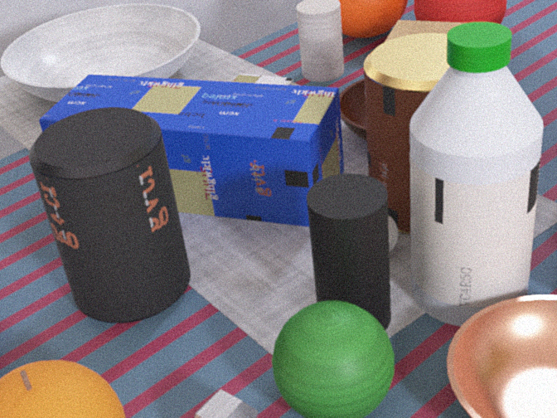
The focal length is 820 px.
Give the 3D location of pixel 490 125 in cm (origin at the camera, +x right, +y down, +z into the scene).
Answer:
(10.1, -4.0, 39.1)

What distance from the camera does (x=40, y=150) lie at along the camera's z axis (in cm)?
44.3

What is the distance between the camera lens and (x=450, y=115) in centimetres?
39.7

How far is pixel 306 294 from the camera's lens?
49.1cm

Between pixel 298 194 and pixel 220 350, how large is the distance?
4.87 inches

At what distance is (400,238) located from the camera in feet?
1.730

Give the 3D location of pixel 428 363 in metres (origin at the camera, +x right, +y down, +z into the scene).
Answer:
(0.079, 0.082, 0.437)

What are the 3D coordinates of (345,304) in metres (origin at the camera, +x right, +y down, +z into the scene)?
(0.032, 0.046, 0.397)

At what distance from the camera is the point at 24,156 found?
0.667 metres

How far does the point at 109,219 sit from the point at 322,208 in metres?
0.116

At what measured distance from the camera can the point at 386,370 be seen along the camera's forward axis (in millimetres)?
386

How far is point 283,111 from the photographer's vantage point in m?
0.540

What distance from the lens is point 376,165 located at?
0.514 m

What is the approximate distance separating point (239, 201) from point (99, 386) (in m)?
0.208

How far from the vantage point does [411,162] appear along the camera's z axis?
429 millimetres
